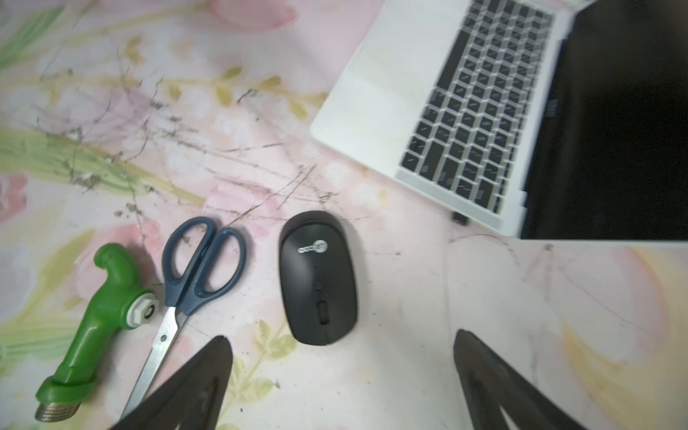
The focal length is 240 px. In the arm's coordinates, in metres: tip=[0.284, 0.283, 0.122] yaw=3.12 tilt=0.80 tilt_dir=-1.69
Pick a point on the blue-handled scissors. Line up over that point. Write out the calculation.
Blue-handled scissors: pixel (202, 256)
Going straight down, the gripper lands at: (329, 324)
Gap right in the image ≈ -0.105 m
Gap up in the image ≈ 0.046 m
Image right, in the arm's axes = (cos(yaw), sin(yaw)) = (cos(3.12), sin(3.12)) = (-1.000, 0.022)
Image up, in the arm's axes = (-sin(yaw), cos(yaw)) = (-0.022, -1.000)
Move = gap right × image right + gap up × image up = -0.105 × (-1.000, 0.022) + 0.046 × (-0.022, -1.000) = (0.104, -0.048) m
New position = tip + move = (0.284, 0.283) + (0.104, -0.048) = (0.388, 0.235) m
Distance to move = √(0.104² + (-0.048)²) = 0.115 m
Lined up already (within 0.02 m)? 0.115 ≥ 0.02, so no
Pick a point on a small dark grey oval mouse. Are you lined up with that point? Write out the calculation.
Small dark grey oval mouse: pixel (318, 277)
Going straight down, the gripper lands at: (329, 324)
Gap right in the image ≈ -0.010 m
Gap up in the image ≈ 0.031 m
Image right, in the arm's axes = (cos(yaw), sin(yaw)) = (cos(3.12), sin(3.12)) = (-1.000, 0.022)
Image up, in the arm's axes = (-sin(yaw), cos(yaw)) = (-0.022, -1.000)
Move = gap right × image right + gap up × image up = -0.010 × (-1.000, 0.022) + 0.031 × (-0.022, -1.000) = (0.009, -0.031) m
New position = tip + move = (0.284, 0.283) + (0.009, -0.031) = (0.293, 0.252) m
Distance to move = √(0.009² + (-0.031)²) = 0.032 m
Lined up (within 0.02 m)? 0.032 ≥ 0.02, so no
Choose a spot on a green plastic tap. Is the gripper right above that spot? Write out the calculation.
Green plastic tap: pixel (100, 309)
Going straight down, the gripper lands at: (329, 324)
Gap right in the image ≈ -0.162 m
Gap up in the image ≈ 0.007 m
Image right, in the arm's axes = (cos(yaw), sin(yaw)) = (cos(3.12), sin(3.12)) = (-1.000, 0.022)
Image up, in the arm's axes = (-sin(yaw), cos(yaw)) = (-0.022, -1.000)
Move = gap right × image right + gap up × image up = -0.162 × (-1.000, 0.022) + 0.007 × (-0.022, -1.000) = (0.162, -0.011) m
New position = tip + move = (0.284, 0.283) + (0.162, -0.011) = (0.446, 0.272) m
Distance to move = √(0.162² + (-0.011)²) = 0.162 m
Lined up (within 0.02 m)? 0.162 ≥ 0.02, so no
